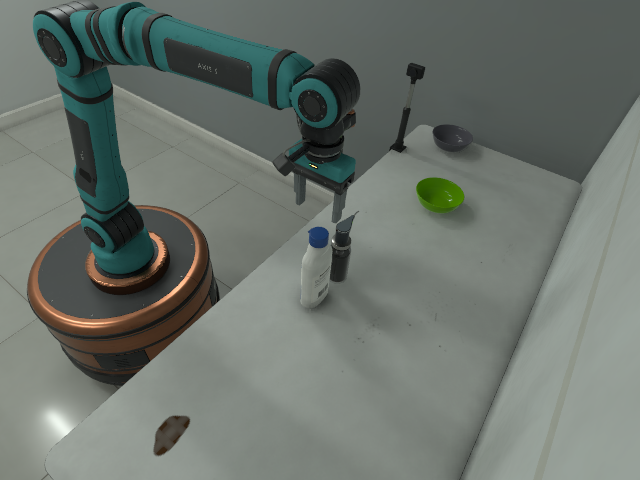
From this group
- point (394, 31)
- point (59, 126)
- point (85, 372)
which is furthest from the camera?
point (59, 126)

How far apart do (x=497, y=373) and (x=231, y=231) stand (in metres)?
1.59

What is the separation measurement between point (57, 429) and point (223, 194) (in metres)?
1.38

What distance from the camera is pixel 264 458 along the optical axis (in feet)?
2.32

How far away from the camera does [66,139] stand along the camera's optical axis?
2659 millimetres

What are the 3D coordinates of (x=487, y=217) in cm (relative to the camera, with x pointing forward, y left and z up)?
(119.4, -49.9, 6.7)

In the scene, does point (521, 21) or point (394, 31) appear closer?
point (521, 21)

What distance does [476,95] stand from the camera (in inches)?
58.96

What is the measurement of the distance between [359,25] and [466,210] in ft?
3.02

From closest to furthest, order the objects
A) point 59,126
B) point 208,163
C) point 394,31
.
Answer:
point 394,31 < point 208,163 < point 59,126

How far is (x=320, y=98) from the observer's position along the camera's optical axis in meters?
0.56

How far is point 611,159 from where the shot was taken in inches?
41.21

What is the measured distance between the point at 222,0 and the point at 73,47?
1.47 metres

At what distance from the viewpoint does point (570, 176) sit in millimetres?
1461

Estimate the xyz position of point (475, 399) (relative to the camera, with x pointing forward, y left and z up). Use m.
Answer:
(0.803, -0.311, -0.319)

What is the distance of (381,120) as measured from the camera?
5.926ft

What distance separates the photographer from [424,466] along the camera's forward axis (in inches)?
28.04

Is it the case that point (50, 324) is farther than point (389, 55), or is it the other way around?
point (389, 55)

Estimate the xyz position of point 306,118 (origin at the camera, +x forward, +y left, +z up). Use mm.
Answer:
(593, 20, 180)

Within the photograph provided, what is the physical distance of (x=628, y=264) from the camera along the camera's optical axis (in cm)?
45.6

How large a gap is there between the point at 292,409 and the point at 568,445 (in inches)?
20.47

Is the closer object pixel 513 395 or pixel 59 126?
pixel 513 395

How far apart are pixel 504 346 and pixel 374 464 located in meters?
0.40
